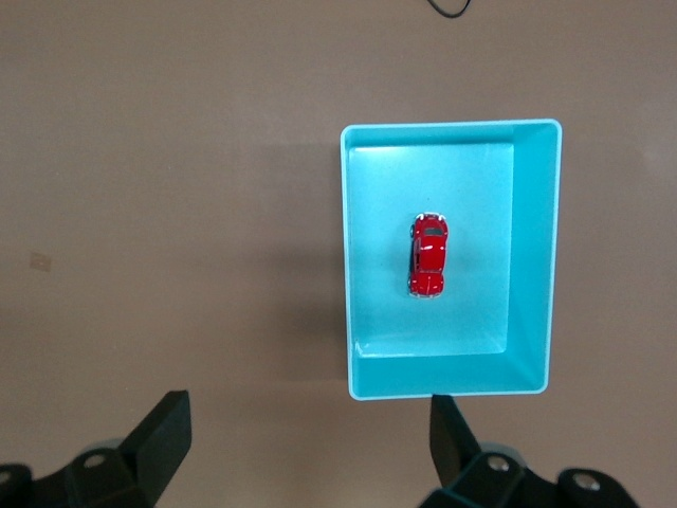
(1) Is the red beetle toy too wide to fit between gripper fingers opened all the way to 30 millimetres?
Solution: Yes.
(2) I need the image direction: is the red beetle toy up or down from the blue box seen at (x=450, y=376) in this shot?
Solution: Up.
